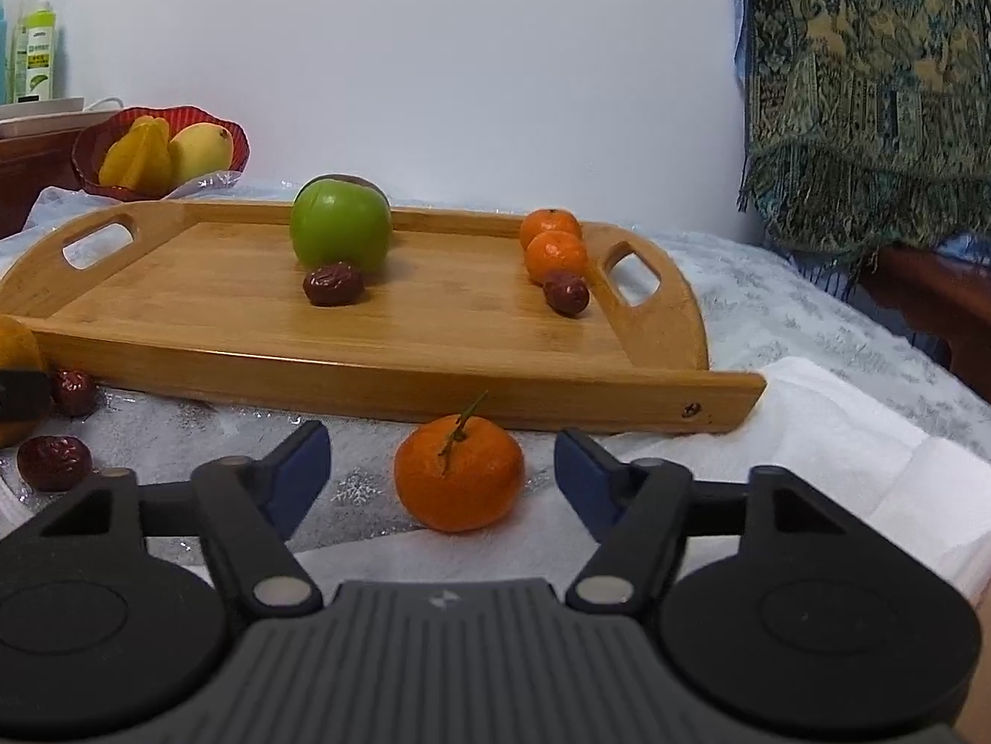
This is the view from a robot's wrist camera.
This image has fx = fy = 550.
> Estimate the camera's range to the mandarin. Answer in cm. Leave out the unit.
15.0
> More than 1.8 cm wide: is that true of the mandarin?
yes
